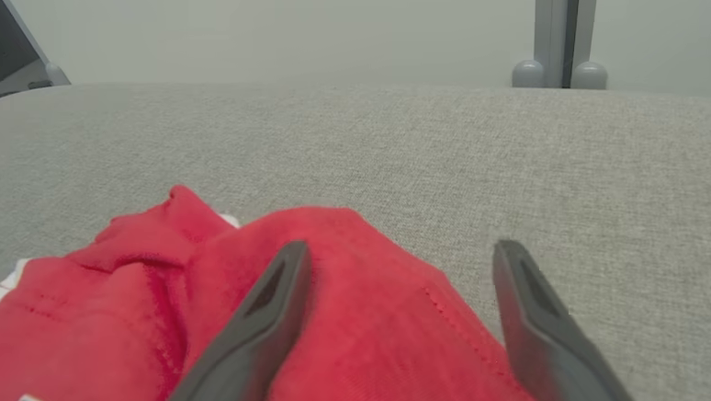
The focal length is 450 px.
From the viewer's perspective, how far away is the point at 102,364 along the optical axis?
0.100m

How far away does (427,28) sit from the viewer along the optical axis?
0.585 metres

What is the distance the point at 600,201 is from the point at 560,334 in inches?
4.34

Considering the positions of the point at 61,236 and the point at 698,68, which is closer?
the point at 61,236

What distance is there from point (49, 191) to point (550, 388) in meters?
0.277

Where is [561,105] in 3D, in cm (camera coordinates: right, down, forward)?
(11.2, -5.2, 23.9)

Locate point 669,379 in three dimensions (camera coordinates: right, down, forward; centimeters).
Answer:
(8.1, 4.6, 10.9)

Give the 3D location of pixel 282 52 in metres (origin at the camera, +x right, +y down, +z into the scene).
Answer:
(-0.111, -0.226, 0.711)

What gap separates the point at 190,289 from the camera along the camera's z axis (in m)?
0.117

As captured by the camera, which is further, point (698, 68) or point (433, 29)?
point (433, 29)

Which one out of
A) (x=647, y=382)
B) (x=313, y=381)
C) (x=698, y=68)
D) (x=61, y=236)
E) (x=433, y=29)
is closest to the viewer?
(x=313, y=381)

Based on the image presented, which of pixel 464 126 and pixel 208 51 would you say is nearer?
pixel 464 126

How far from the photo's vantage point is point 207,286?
11.4cm

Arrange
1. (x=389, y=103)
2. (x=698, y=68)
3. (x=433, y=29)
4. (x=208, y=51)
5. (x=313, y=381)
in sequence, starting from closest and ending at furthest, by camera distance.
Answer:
(x=313, y=381)
(x=389, y=103)
(x=698, y=68)
(x=433, y=29)
(x=208, y=51)

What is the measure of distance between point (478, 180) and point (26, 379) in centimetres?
15.9

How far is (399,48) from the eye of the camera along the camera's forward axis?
0.622 metres

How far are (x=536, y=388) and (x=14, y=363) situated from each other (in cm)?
12.8

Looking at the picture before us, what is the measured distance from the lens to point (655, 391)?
0.107m

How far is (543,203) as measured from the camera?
17.0 centimetres

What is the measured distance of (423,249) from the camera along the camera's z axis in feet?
0.529

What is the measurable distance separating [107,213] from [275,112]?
4.54 inches

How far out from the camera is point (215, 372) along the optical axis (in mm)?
71

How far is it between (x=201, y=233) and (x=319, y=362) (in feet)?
0.230
